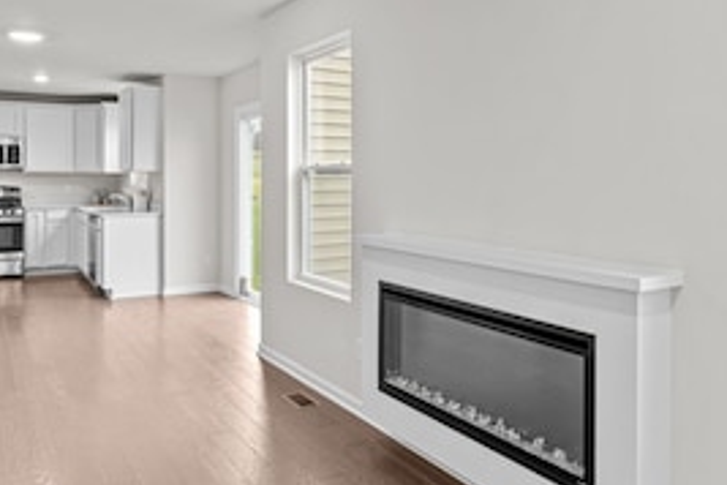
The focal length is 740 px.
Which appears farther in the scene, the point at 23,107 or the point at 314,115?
the point at 23,107

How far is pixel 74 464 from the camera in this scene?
356 centimetres

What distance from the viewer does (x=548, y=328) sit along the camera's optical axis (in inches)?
96.2

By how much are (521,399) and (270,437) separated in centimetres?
161

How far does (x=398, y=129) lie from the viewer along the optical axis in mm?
3668

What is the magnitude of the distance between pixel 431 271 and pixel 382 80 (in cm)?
118

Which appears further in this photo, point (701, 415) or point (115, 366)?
point (115, 366)

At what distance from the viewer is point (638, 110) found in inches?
87.5

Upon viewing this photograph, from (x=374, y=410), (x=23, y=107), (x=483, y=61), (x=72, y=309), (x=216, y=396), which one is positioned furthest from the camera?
(x=23, y=107)

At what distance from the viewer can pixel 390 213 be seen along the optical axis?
12.5 ft

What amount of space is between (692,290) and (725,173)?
1.17ft

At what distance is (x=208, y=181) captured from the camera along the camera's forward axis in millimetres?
8504

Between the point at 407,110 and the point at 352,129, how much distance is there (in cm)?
59

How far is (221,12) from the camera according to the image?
507 centimetres

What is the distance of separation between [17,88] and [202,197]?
305cm

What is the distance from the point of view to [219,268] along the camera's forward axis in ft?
28.3

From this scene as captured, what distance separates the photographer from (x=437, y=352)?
3.18 m

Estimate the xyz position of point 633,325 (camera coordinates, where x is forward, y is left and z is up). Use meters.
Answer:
(2.09, -0.79, -0.24)

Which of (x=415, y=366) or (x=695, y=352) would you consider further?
(x=415, y=366)

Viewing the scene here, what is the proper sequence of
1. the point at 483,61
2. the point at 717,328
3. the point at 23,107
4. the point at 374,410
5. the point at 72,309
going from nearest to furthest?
the point at 717,328 → the point at 483,61 → the point at 374,410 → the point at 72,309 → the point at 23,107

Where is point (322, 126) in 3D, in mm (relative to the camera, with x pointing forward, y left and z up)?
(4840, 250, 778)

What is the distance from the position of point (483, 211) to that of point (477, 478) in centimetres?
105

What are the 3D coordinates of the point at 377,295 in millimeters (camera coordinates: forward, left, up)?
(3593, -82, -243)
